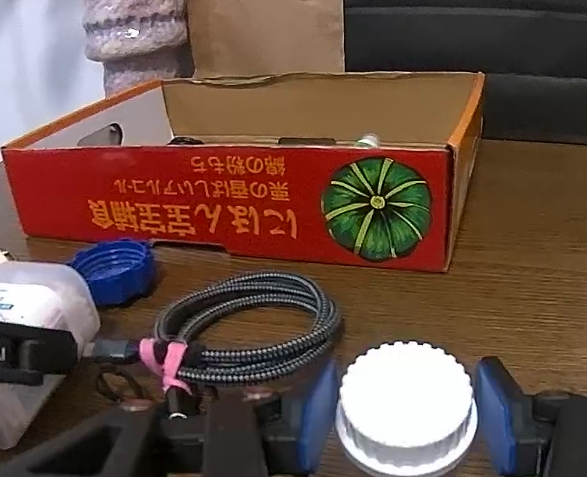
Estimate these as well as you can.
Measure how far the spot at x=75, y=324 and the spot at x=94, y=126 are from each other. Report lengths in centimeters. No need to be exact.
Around 29 cm.
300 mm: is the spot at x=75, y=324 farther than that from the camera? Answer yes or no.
No.
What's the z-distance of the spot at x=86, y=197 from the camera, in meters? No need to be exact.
The spot at x=86, y=197 sits about 0.37 m away.
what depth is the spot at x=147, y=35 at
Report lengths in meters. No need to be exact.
0.61 m from the camera.
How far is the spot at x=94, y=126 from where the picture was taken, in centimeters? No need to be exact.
Somewhere near 48 cm.
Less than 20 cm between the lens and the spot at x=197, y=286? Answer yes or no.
No.
